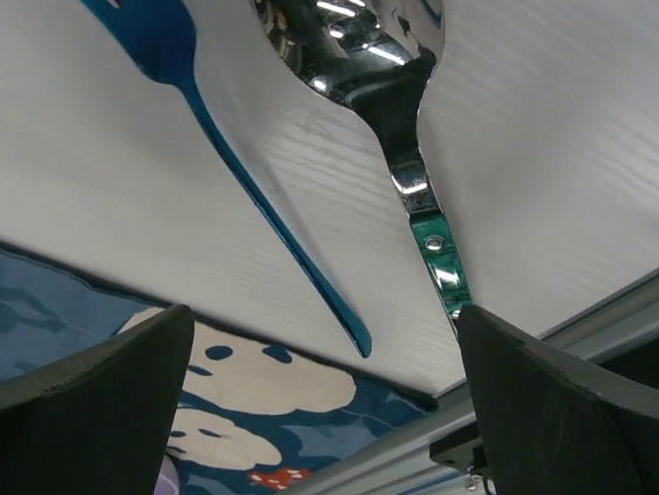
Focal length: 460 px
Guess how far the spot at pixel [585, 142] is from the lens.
0.132 metres
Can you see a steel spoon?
Yep
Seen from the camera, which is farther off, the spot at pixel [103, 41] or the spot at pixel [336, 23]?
The spot at pixel [103, 41]
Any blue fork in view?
Yep
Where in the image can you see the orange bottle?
I don't see any orange bottle in this image.
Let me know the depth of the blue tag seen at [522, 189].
No blue tag in view, so I can't say.
